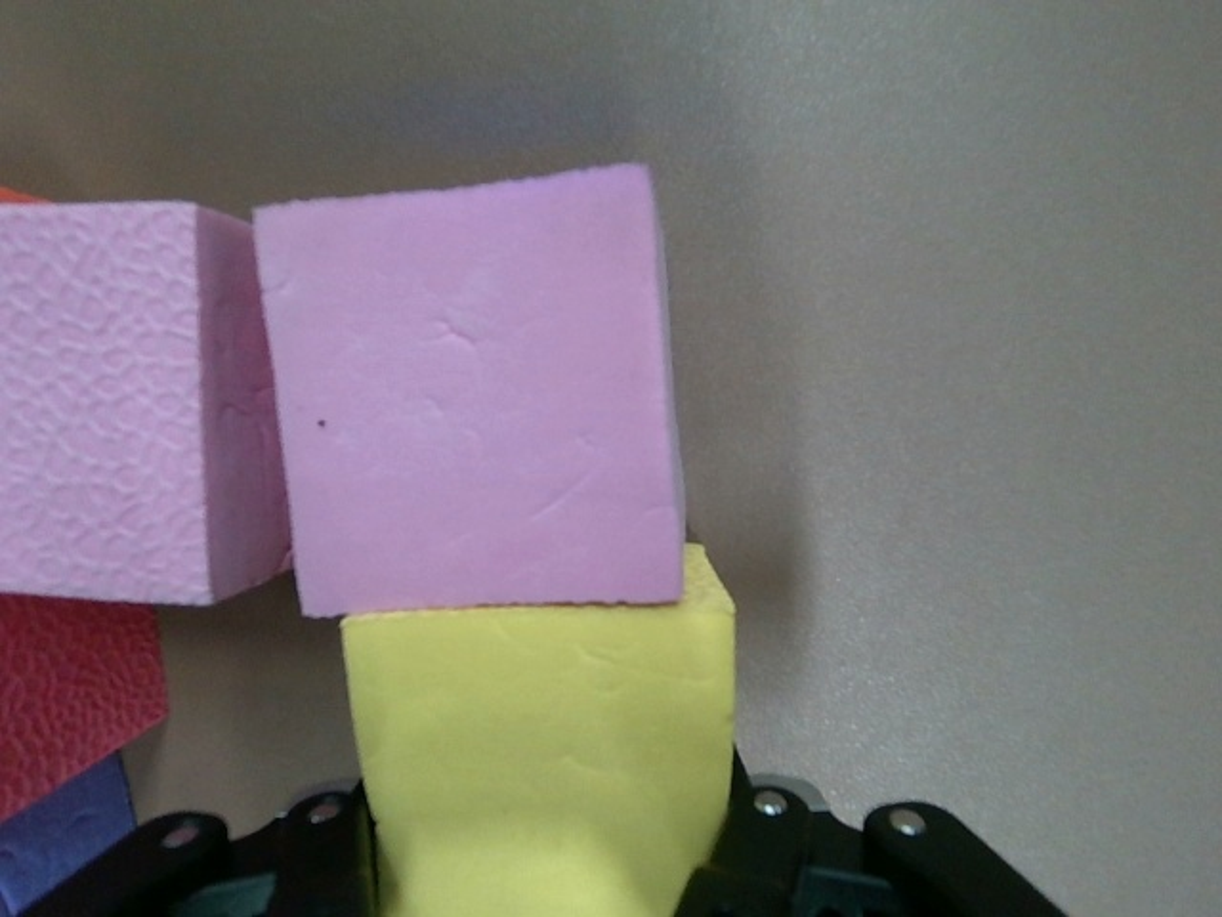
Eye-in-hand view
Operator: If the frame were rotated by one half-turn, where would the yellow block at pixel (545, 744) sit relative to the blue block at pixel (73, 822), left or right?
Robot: left
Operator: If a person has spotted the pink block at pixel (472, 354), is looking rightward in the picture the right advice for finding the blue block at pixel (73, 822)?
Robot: no
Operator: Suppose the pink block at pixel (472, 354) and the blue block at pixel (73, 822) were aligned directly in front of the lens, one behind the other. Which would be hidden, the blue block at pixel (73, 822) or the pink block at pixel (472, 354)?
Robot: the blue block
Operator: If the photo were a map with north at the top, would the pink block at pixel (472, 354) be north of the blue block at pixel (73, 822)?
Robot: yes
